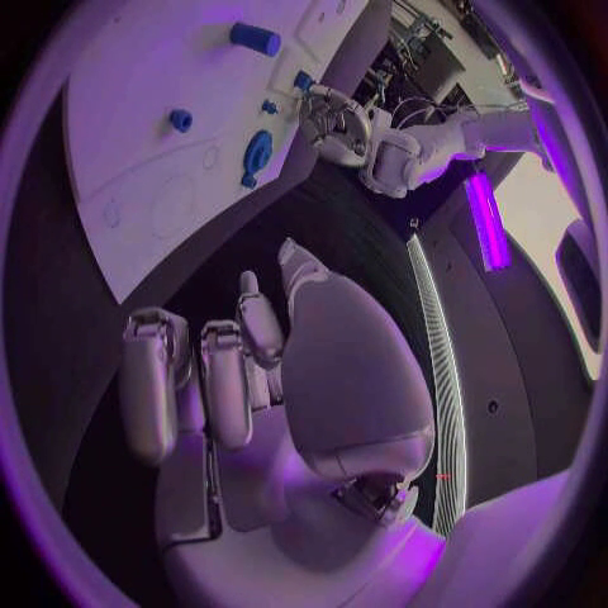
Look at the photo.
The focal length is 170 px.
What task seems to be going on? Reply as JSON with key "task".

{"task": "handling small blue parts on a white board with robot hands"}

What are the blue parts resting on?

The blue parts are on a white board.

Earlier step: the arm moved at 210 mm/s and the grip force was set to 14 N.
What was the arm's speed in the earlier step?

The arm moved at 210 mm/s.

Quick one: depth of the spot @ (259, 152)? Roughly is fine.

Approx. 22cm.

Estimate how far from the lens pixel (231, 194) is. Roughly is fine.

Approx. 25cm.

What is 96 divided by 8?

96 divided by 8 is 12.

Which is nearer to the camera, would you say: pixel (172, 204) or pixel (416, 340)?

Pixel (172, 204).

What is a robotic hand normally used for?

Gripping and moving objects

